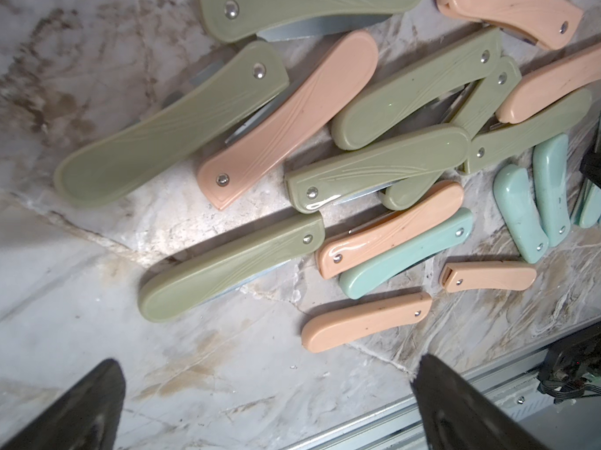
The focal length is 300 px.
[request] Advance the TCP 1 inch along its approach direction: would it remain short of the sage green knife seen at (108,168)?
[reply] yes
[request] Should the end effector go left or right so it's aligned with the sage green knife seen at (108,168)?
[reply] left
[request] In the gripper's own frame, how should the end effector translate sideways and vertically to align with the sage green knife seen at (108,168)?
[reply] 6.2 cm left, 4.8 cm up
